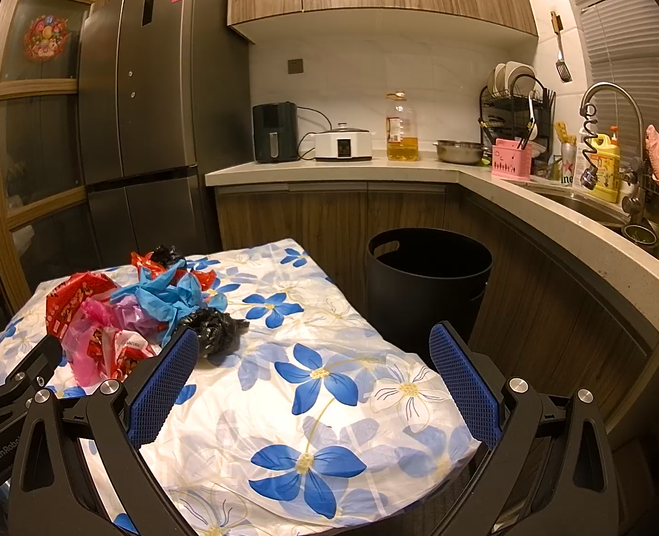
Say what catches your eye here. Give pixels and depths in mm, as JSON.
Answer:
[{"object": "kitchen counter", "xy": [341, 169], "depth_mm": 959}, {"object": "black round bin", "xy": [429, 278], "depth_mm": 367}]

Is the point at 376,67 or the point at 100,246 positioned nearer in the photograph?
the point at 100,246

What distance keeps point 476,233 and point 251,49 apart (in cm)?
151.5

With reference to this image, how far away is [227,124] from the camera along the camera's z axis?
112.8 centimetres

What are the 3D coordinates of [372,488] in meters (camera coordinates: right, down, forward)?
(0.042, 0.204, 0.200)

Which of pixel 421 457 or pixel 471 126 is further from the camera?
pixel 471 126

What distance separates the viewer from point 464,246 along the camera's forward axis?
514 mm

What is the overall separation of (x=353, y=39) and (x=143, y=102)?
1.118m

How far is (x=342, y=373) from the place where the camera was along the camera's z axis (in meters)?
0.318

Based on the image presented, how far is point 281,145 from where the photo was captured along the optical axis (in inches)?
48.12

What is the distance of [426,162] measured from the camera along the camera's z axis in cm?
112.6

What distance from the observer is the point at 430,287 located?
1.220 feet

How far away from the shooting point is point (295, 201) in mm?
1035

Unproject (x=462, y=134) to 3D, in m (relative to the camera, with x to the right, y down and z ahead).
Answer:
(0.751, -0.725, 1.314)

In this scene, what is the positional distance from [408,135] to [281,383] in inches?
48.73

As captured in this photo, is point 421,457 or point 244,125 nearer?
point 421,457

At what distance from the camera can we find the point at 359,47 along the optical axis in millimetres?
1171

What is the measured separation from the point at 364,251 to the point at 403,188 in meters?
0.285
